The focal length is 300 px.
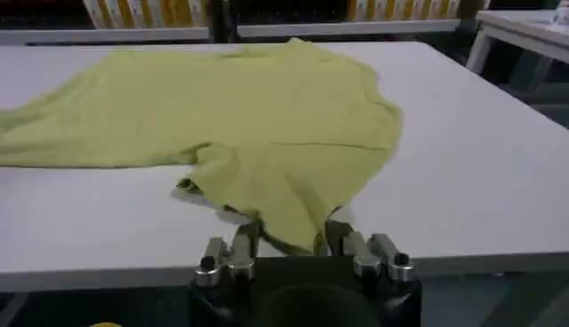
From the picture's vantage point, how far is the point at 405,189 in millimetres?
277

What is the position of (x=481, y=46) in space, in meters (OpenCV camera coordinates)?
(0.695, -0.441, 1.047)

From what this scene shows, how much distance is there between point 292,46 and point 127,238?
536mm

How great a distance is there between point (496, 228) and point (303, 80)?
352 millimetres

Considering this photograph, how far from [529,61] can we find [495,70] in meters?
0.197

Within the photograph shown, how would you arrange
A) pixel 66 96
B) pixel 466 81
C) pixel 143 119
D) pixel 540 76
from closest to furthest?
pixel 143 119
pixel 66 96
pixel 466 81
pixel 540 76

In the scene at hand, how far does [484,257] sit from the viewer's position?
0.722ft

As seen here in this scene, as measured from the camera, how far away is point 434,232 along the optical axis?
0.235 metres

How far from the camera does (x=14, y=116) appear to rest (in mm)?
387

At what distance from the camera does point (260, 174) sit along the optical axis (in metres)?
0.287

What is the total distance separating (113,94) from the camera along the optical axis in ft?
1.465

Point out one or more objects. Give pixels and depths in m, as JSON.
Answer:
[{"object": "T-shirt", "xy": [268, 115], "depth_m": 0.391}]

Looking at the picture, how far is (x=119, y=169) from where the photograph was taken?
30.2 centimetres

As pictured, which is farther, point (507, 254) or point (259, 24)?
point (259, 24)

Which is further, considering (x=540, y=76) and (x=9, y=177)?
(x=540, y=76)

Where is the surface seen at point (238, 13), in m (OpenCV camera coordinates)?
(-0.185, -0.581, 1.095)

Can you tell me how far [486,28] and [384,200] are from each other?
109.3 cm

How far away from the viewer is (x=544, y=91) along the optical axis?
2139mm
